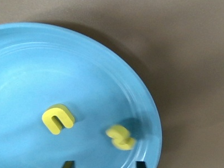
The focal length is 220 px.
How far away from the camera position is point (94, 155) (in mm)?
201

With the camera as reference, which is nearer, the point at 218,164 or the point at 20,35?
the point at 20,35

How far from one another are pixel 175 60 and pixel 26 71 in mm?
122

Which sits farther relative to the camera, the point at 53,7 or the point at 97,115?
the point at 97,115

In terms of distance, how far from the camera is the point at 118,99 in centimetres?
17.8

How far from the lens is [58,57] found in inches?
6.60

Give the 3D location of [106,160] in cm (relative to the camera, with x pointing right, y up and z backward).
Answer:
(-0.6, -7.4, -20.3)

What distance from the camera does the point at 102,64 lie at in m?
0.164

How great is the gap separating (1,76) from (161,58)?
0.131 meters

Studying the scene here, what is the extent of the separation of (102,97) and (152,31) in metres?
0.066

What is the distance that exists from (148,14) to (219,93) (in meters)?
0.092

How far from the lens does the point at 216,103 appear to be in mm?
187

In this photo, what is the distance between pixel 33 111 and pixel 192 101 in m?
0.140

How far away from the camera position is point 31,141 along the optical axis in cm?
19.9

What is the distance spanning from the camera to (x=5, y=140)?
0.199 m

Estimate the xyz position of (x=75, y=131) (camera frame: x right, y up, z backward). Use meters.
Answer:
(-0.033, -0.043, -0.194)

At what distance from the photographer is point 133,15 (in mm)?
164

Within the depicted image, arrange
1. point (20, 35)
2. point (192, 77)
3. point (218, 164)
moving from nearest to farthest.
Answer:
point (20, 35), point (192, 77), point (218, 164)

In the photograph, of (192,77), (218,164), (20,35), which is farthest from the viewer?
(218,164)

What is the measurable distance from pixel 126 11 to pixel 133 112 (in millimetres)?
81

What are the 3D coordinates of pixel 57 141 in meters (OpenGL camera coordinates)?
(-0.050, -0.053, -0.198)

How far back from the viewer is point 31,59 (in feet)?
0.558

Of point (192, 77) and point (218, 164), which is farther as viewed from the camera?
point (218, 164)
